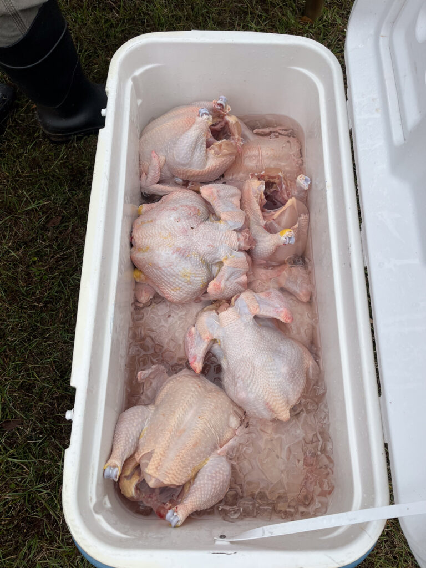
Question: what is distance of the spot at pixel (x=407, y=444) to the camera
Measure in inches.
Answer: 32.6 in, roughly.

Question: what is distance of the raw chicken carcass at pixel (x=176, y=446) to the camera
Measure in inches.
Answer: 34.7 in, roughly.

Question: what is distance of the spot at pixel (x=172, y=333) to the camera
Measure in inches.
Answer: 42.2 in, roughly.

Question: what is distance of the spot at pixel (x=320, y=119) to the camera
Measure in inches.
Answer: 42.6 in, roughly.

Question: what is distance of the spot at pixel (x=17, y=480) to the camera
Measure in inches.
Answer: 45.0 in, roughly.

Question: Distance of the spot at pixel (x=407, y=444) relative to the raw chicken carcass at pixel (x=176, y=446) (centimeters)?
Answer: That's roughly 34.7 cm.

